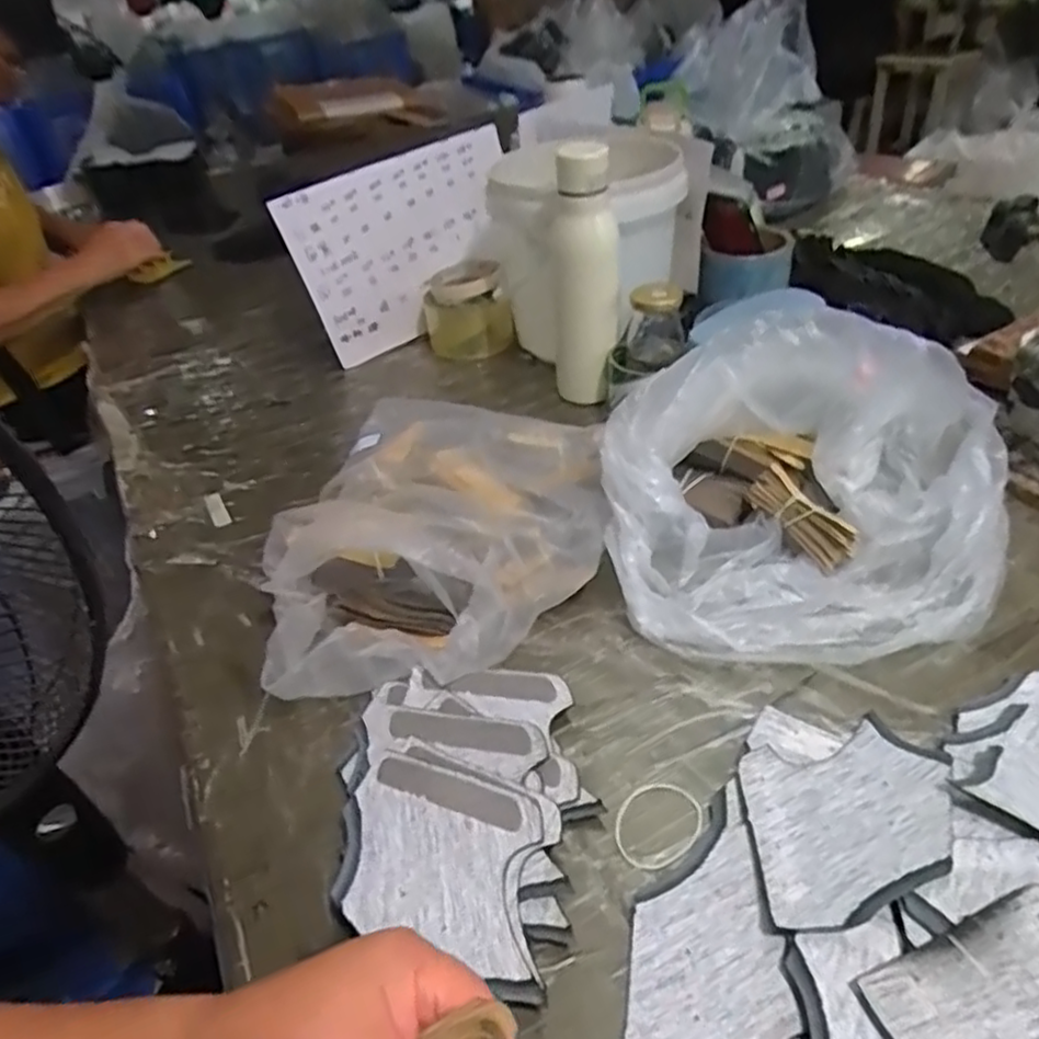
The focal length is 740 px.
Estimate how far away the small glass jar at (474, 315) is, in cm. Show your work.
Endpoints: (468, 259), (468, 360)
True size ≈ 12.4 cm
Size in pixels = 360 - 259 = 101 px
Distance from the camera = focal length × true size / size in pixels = 740 × 12.4 / 101 = 90.9 cm
